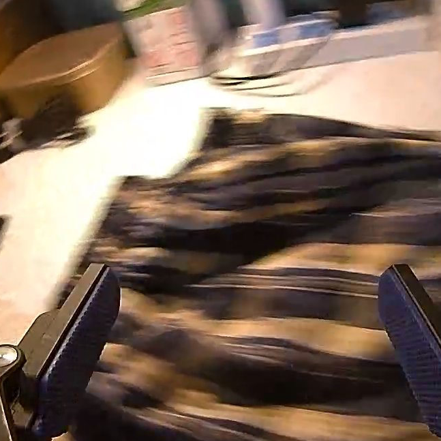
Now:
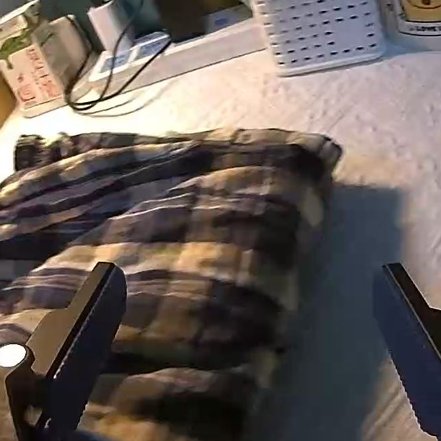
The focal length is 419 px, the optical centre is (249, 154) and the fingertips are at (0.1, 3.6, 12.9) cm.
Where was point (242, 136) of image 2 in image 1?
out of view
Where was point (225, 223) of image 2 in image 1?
out of view
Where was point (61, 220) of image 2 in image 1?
[294, 211]
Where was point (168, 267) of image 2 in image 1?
out of view
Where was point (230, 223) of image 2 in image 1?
out of view
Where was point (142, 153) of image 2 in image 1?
[398, 147]
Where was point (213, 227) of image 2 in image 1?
out of view
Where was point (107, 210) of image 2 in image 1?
[353, 205]
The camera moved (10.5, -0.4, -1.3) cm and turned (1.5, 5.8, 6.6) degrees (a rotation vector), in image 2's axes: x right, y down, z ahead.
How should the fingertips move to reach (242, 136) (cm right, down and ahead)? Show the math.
Match in image 1: out of view, so can't triangulate
Estimated depth ~ 21.6 cm
Right of the camera = (x - centre x) * depth / focal length = (242 - 249) * 21.6 / 419 = -0.4 cm
Down from the camera = (y - centre y) * depth / focal length = (136 - 154) * 21.6 / 419 = -0.9 cm
Offset = (right, down, depth) - fingertips = (-0.4, -0.9, 21.6) - (0.1, 3.6, 12.9) = (-0.5, -4.5, 8.7) cm
Between the fingers? no
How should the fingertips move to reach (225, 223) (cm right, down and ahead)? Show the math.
Match in image 1: out of view, so can't triangulate
Estimated depth ~ 17.4 cm
Right of the camera = (x - centre x) * depth / focal length = (225 - 249) * 17.4 / 419 = -1.0 cm
Down from the camera = (y - centre y) * depth / focal length = (223 - 154) * 17.4 / 419 = 2.9 cm
Offset = (right, down, depth) - fingertips = (-1.0, 2.9, 17.4) - (0.1, 3.6, 12.9) = (-1.1, -0.7, 4.5) cm
Between the fingers? no
